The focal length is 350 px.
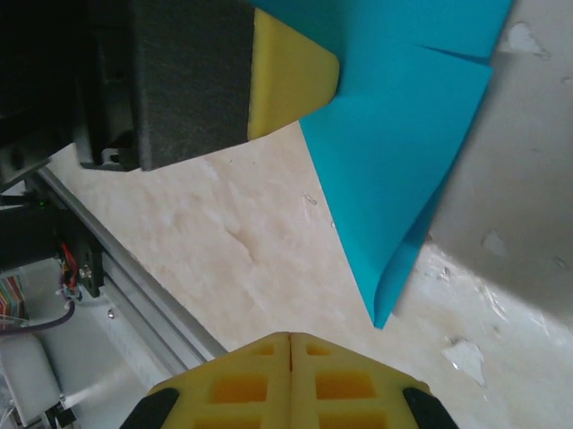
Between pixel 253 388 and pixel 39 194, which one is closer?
pixel 253 388

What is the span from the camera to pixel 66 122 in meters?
0.105

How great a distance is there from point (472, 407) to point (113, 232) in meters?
0.288

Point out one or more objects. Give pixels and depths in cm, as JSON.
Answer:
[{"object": "sheet", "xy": [403, 144], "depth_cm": 11.2}]

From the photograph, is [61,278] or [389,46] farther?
[61,278]

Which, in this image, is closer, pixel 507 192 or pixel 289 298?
pixel 507 192

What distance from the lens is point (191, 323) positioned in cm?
25.0

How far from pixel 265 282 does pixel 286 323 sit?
0.075 ft

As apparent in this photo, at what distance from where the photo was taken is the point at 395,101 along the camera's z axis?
4.38 inches

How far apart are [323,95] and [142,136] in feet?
0.195

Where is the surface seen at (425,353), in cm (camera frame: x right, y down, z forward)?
(5.1, 5.0, 12.8)

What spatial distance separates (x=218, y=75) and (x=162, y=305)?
0.737 ft

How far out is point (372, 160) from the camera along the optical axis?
0.398 ft

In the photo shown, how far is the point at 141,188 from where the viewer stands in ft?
0.812

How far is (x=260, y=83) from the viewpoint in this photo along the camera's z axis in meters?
0.098

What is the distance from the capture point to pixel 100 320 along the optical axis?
39.1cm

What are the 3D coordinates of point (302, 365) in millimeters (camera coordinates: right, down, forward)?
(3, 30, 72)

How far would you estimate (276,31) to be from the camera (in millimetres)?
93
